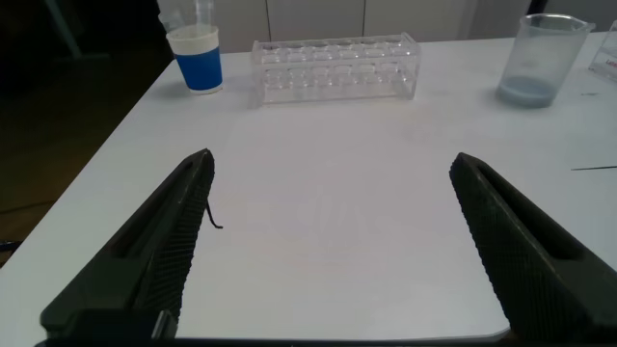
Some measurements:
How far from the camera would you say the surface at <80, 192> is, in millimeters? 342 mm
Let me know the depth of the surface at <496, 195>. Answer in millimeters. 91 mm
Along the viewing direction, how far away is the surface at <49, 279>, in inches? 10.2 in
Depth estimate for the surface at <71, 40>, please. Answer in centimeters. 285.1 cm
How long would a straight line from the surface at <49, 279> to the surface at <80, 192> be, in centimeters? 11.2 cm
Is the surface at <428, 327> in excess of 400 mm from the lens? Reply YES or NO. NO
